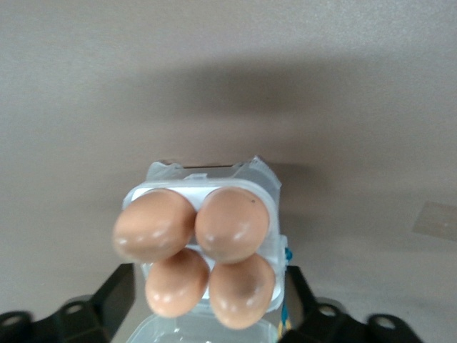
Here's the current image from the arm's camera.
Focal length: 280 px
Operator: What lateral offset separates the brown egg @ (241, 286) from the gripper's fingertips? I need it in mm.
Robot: 17 mm to the right
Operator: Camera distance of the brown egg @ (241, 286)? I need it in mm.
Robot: about 158 mm
